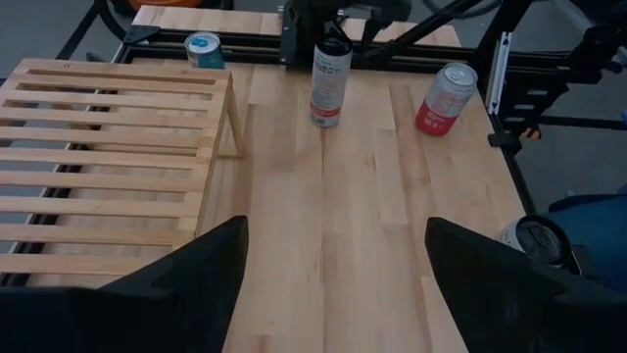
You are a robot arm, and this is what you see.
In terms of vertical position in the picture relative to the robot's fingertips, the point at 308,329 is further down.
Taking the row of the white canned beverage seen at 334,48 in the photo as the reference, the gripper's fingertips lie below it.
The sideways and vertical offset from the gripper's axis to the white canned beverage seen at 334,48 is 0.016 m right and 0.077 m up.
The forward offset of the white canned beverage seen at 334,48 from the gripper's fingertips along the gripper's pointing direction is 0.398 m.
